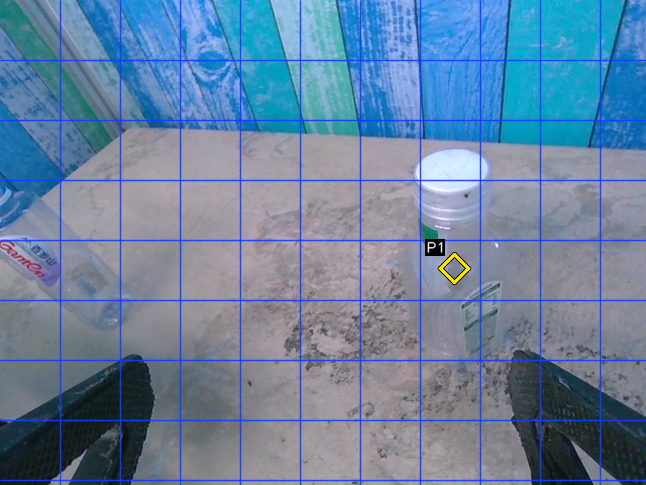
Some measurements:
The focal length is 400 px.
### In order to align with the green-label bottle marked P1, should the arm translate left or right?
right

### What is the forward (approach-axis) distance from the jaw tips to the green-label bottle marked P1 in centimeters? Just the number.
12.8

